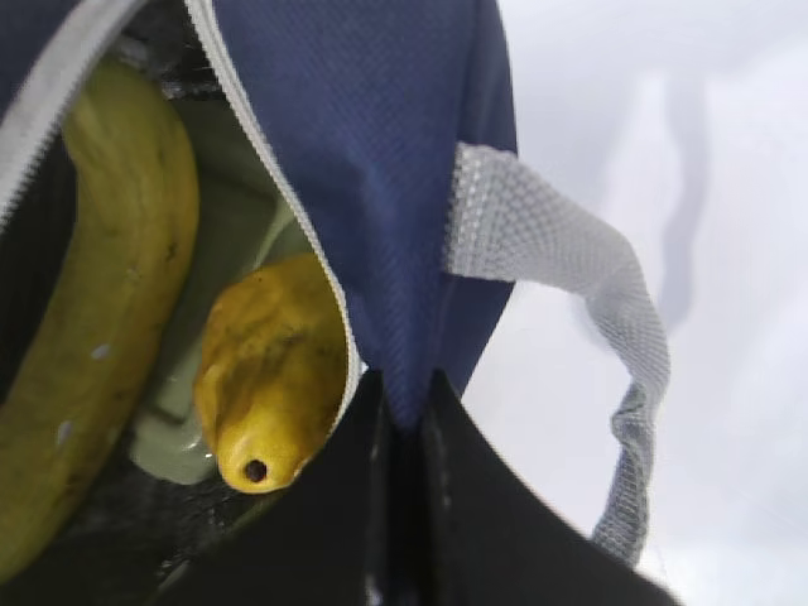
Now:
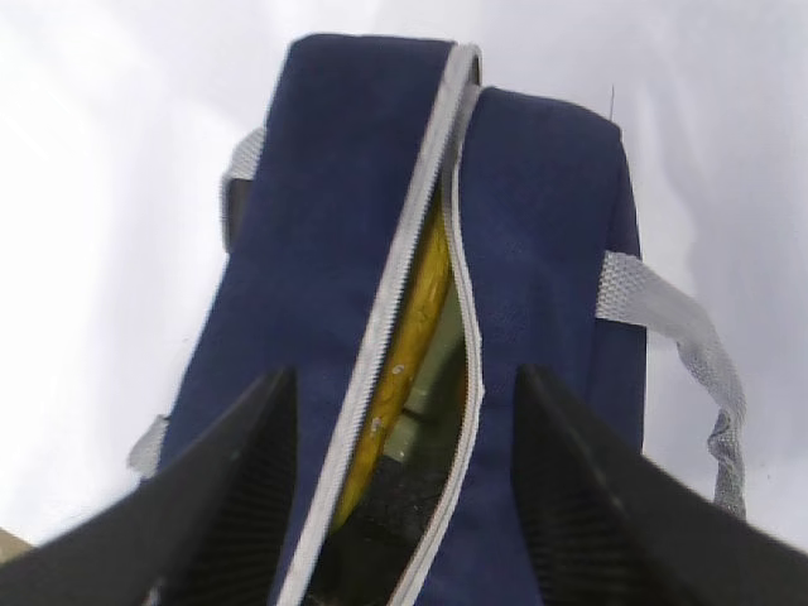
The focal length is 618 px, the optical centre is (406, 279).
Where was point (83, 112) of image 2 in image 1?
out of view
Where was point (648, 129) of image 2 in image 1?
out of view
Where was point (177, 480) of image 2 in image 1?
on the gripper
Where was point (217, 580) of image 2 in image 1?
on the gripper
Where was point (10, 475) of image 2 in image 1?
out of view
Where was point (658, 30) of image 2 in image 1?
out of view
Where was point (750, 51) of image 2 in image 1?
out of view
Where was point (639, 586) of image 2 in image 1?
on the gripper
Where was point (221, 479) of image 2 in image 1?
on the gripper
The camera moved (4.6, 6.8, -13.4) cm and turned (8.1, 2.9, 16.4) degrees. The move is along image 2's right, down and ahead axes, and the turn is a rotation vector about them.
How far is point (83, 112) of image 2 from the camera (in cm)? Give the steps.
In image 1: out of view, so can't triangulate
Estimated depth ≈ 47.7 cm
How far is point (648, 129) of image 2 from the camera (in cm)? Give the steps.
In image 1: out of view, so can't triangulate
Estimated depth ≈ 38.7 cm
